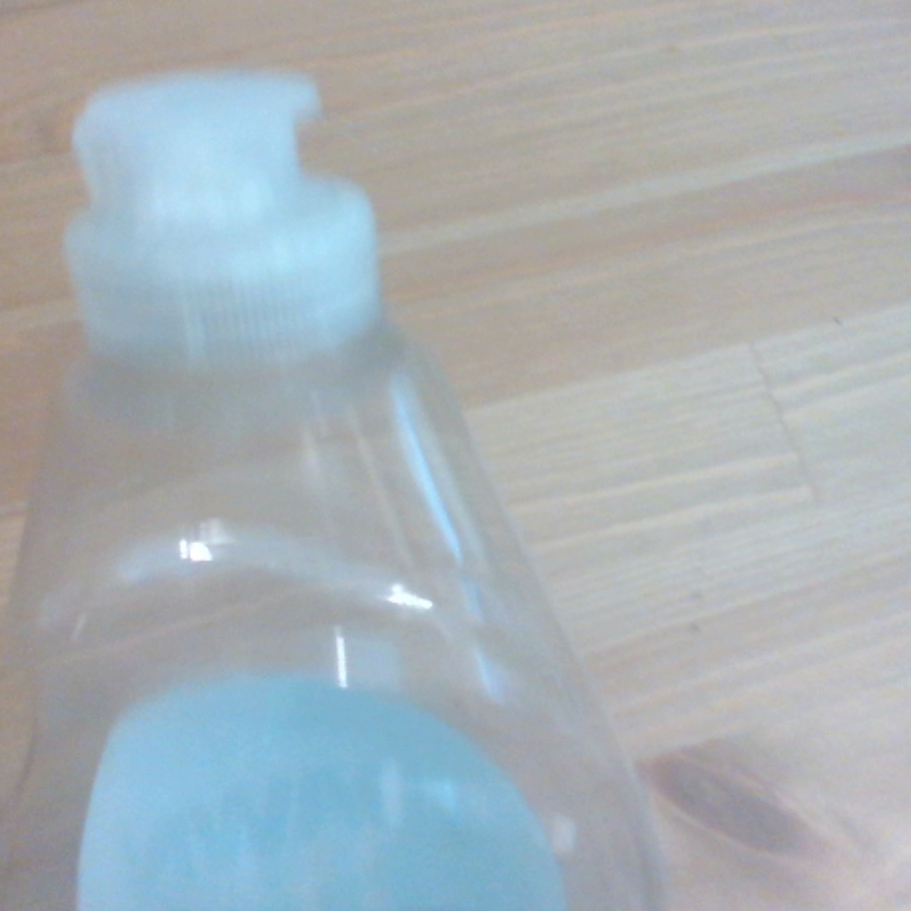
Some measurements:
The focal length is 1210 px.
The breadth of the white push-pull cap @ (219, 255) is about 0.08 metres.
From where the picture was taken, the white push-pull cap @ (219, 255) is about 0.31 metres away.
